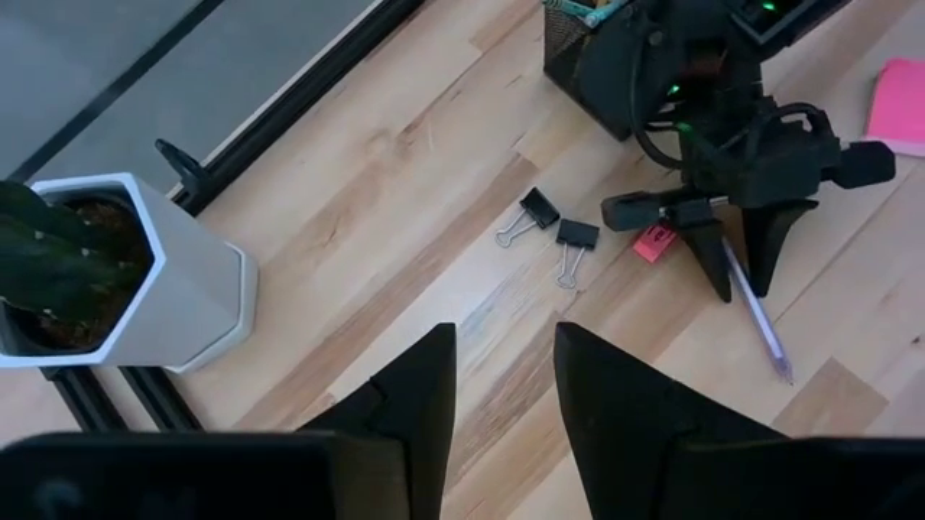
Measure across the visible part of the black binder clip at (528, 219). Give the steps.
Actual size ~ 5.5 cm
Edges: (502, 246), (547, 201)
Size in the image = sqrt((547 - 502)**2 + (246 - 201)**2) = 64 px
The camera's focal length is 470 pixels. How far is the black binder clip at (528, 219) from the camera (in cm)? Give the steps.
Distance = focal length * actual size / size in the image = 470 * 5.5 / 64 = 40.4 cm
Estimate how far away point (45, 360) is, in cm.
29.4
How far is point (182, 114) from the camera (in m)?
1.55
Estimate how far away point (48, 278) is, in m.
0.28
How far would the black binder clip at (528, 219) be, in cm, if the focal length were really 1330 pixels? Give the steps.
Distance = focal length * actual size / size in the image = 1330 * 5.5 / 64 = 114.3 cm
